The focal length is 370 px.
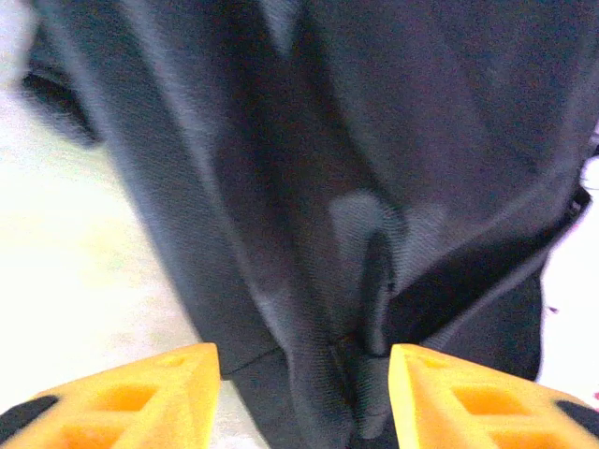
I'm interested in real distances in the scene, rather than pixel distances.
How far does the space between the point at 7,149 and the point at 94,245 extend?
1.68 inches

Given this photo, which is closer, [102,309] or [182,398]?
[182,398]

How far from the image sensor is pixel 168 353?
83mm

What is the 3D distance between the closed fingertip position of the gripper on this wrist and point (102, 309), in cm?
9.4

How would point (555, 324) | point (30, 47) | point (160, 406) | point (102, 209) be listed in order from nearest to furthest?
point (160, 406) → point (30, 47) → point (102, 209) → point (555, 324)

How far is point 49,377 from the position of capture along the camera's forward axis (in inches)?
5.36

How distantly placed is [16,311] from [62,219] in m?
0.035

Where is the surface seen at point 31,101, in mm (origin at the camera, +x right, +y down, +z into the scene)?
(-89, -41, 121)

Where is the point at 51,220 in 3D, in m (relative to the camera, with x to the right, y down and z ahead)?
(-0.088, -0.001, 0.130)

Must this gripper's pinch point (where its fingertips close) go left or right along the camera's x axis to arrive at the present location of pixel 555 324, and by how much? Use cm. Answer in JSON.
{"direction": "right", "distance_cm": 47.7}

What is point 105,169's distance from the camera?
0.456 ft

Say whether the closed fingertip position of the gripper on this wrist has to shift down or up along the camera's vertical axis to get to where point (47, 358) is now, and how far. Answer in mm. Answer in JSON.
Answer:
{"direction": "down", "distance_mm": 20}

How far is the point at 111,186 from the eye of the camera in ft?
0.464

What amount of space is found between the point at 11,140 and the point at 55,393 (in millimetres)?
93

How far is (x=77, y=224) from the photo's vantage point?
13.5cm

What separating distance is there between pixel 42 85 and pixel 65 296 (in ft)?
0.245

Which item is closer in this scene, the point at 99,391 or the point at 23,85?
the point at 99,391

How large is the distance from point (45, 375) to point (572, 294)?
811 millimetres

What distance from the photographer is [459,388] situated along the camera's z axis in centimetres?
7.0

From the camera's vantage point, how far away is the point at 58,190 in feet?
0.425

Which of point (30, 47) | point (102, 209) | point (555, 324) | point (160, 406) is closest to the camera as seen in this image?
point (160, 406)

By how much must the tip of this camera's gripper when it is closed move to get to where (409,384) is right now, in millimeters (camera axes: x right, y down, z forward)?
(23, 5, -16)

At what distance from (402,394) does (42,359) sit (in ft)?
0.423

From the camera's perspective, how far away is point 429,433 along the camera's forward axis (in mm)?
68

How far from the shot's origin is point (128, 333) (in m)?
0.154

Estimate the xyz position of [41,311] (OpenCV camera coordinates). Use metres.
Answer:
(-0.093, 0.031, 0.132)

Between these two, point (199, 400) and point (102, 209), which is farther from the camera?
point (102, 209)
